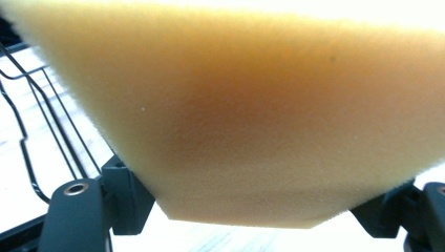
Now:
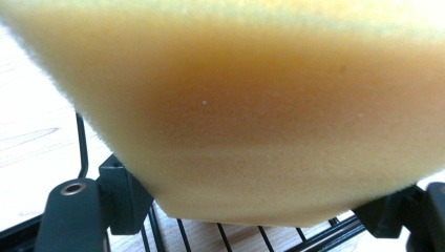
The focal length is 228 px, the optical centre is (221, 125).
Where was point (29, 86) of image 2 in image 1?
out of view
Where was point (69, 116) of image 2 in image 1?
[14, 131]
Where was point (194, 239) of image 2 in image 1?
hidden
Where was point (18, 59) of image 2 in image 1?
out of view
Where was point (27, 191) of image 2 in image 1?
out of view
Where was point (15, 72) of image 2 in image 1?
out of view
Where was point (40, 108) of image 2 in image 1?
out of view
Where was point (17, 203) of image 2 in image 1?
out of view
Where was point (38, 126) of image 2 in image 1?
out of view
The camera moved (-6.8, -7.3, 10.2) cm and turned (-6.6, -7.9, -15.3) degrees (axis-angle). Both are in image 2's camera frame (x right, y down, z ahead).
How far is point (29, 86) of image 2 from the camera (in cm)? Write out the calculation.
In image 1: out of view, so can't triangulate
Estimated depth ≈ 19.3 cm
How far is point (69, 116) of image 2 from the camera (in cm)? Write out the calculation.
In image 1: (14, 131)
Lens distortion: small
Corrected for the turn = (14, 131) rotated by (6.6, 7.9, 15.3) degrees = (71, 59)
Shift in y = 59 - 116 = -57 px
Pixels from centre = 59 - 125 = -66 px
Depth = (focal length × move down - pixels from centre × move ahead) / shift = (228 × (-7.3) - (-66) × 10.2) / (-57) = (-1664.4 - (-673.2)) / (-57) = -991.2 / (-57) = 17.4 cm
